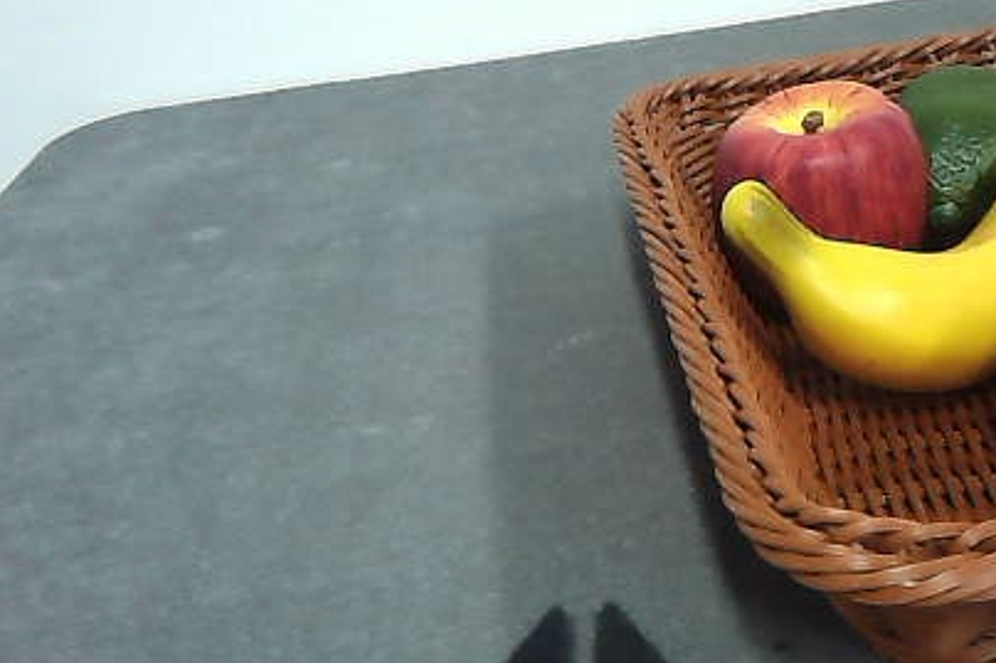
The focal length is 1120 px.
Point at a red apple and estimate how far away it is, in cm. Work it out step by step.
Location: (839, 149)
Opposite edges: (720, 142), (925, 171)
Size in pixels = √((925 − 720)² + (171 − 142)²) = 207 px
Actual size ≈ 6.5 cm
Distance from the camera = focal length × actual size ÷ size in pixels = 1120 × 6.5 ÷ 207 = 35.2 cm
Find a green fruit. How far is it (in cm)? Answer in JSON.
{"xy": [970, 112], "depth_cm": 38.5}
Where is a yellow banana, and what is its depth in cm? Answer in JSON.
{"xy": [898, 319], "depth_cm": 30.2}
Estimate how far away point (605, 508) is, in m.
0.324
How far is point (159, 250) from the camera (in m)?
0.518
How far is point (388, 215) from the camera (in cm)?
52.0
